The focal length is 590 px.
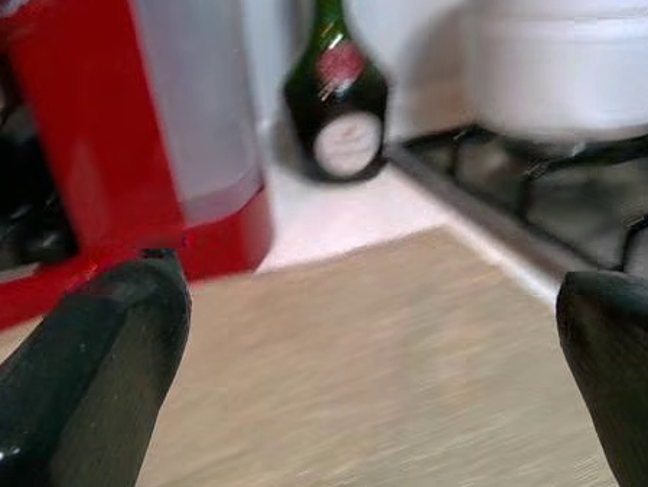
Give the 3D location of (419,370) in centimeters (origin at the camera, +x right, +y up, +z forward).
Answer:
(5.1, -6.7, 31.4)

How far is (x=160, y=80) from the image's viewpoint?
0.338 metres

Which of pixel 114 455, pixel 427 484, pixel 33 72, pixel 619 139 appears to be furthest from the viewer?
pixel 619 139

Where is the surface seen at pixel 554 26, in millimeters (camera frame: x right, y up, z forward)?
(165, 155, 411)

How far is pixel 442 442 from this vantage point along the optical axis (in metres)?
0.270

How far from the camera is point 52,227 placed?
37.7 cm

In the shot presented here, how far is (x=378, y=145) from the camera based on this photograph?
528mm

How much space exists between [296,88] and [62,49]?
0.742ft

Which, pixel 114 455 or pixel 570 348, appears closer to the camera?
pixel 114 455

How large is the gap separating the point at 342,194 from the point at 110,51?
0.823ft

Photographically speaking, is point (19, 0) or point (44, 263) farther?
point (44, 263)

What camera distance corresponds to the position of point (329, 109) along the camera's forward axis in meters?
0.495

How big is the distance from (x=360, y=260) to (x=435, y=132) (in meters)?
0.223

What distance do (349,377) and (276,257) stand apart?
145 mm

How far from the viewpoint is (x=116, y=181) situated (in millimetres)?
351

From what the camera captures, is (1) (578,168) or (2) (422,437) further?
(1) (578,168)

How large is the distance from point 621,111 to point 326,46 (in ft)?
0.774

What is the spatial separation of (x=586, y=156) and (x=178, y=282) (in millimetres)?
444

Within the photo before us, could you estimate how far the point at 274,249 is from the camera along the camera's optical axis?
448 millimetres

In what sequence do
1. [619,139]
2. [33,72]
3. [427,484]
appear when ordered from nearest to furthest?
[427,484] < [33,72] < [619,139]

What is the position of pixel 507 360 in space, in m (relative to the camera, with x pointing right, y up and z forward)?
(0.098, -0.062, 0.313)

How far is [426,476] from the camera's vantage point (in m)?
0.255

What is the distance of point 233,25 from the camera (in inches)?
15.25
